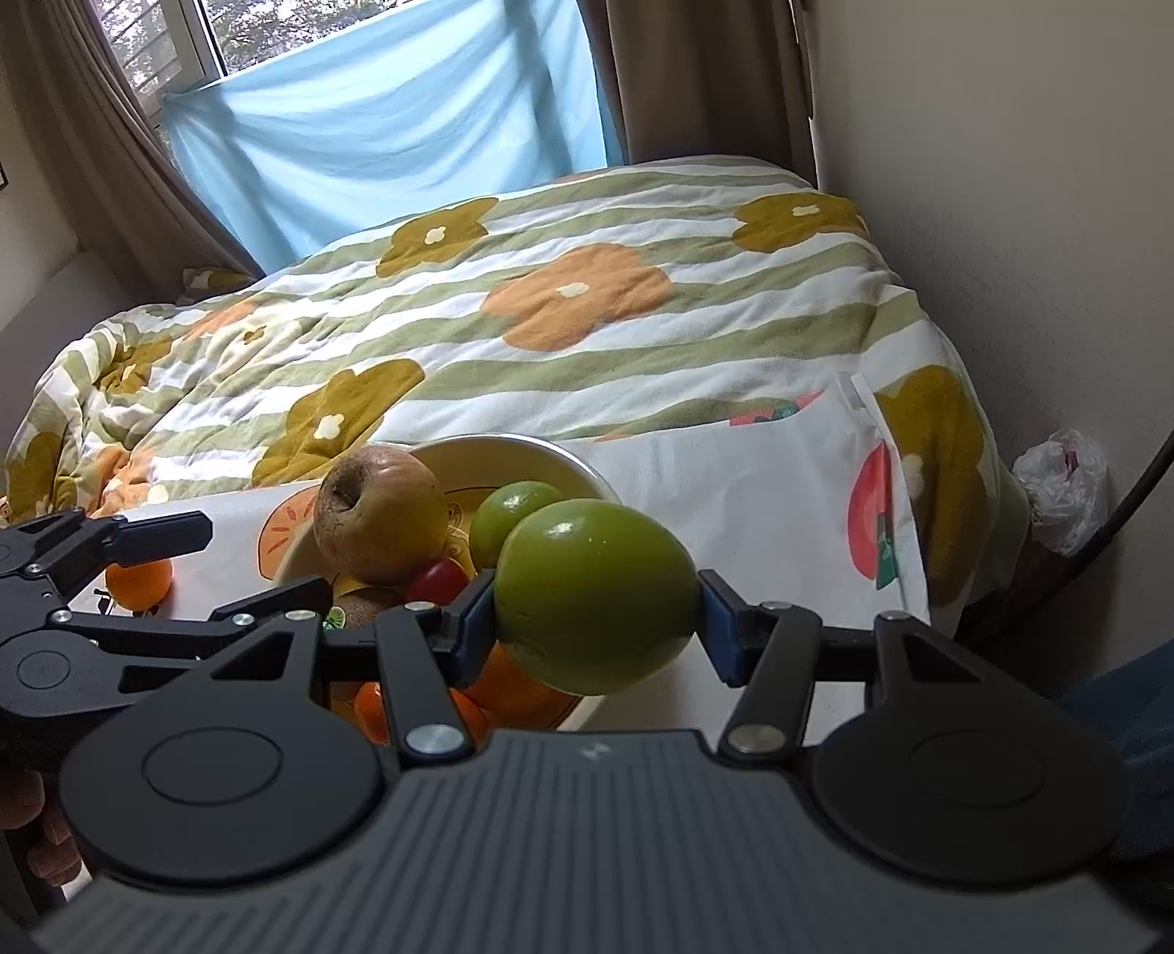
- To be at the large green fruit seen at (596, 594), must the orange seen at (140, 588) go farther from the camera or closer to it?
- closer
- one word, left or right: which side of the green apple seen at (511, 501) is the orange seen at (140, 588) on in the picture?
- left
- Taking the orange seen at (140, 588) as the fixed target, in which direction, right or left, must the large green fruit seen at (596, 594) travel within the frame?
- left
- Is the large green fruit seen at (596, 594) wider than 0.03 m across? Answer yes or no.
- yes
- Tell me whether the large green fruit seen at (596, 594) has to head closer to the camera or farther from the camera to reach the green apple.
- farther
